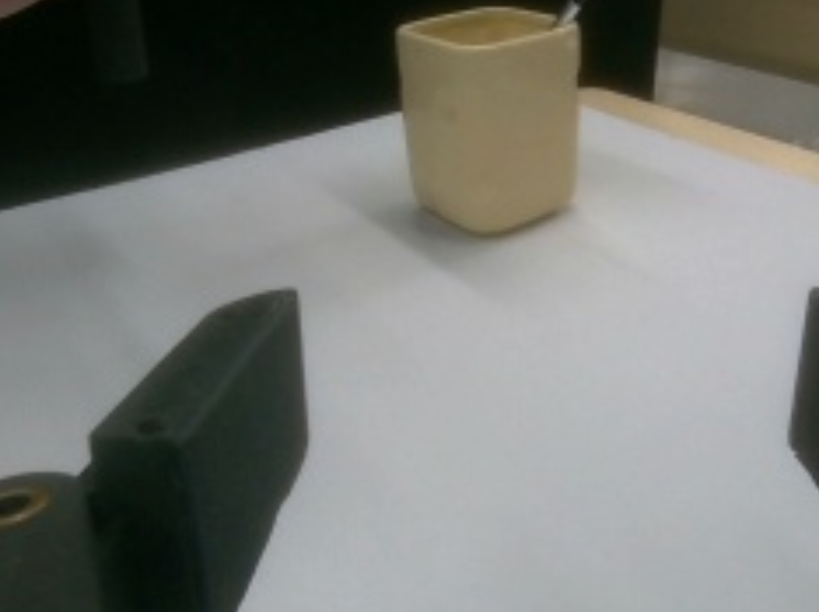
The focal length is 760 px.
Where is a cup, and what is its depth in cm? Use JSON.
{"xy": [491, 64], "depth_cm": 38.8}
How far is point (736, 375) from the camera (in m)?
0.325
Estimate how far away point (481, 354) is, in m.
0.347
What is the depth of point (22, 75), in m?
0.935
